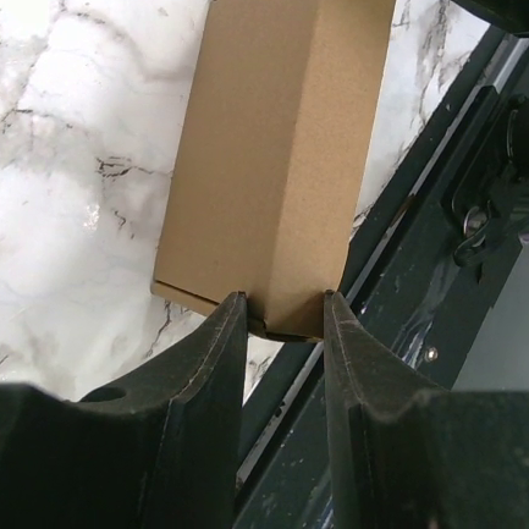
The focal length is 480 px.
How far must I push the gripper forward so the fingertips line up with the cardboard located at (290,70)?
A: 5.9 in B: 3.5 in C: 2.1 in D: 9.8 in
=> C: 2.1 in
gripper axis vs the cardboard located at (290,70): inside 1.1 in?
A: Yes B: No
=> B: No
